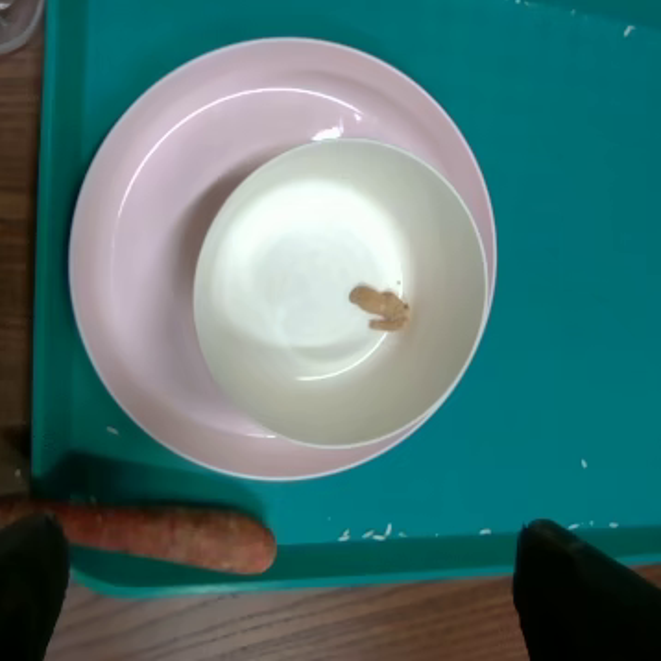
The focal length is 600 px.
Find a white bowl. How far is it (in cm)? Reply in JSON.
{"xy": [348, 218], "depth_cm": 26.8}
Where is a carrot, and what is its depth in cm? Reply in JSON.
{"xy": [215, 540], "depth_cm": 25.8}
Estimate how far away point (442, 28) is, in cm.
27.4
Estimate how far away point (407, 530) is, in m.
0.314
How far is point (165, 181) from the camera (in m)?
0.245
